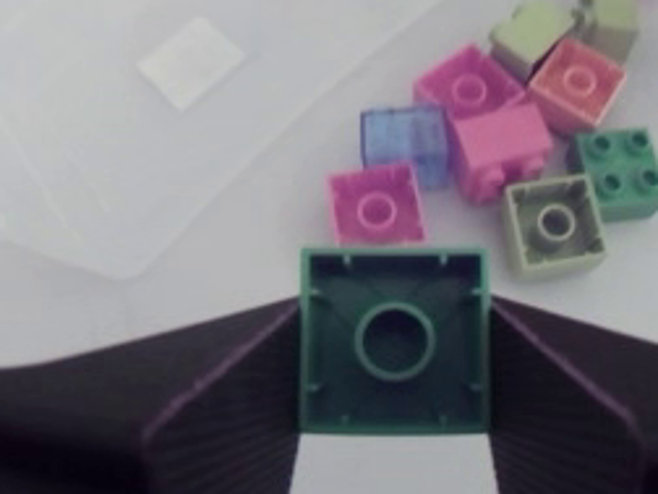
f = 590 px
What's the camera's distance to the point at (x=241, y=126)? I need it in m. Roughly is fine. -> around 0.22 m
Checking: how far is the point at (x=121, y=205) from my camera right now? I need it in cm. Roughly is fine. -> around 20 cm
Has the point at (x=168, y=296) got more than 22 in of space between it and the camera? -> no
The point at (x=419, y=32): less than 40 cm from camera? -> yes
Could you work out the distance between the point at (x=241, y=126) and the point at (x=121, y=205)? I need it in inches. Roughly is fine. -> around 2 in
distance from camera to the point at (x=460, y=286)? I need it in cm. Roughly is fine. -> around 10 cm
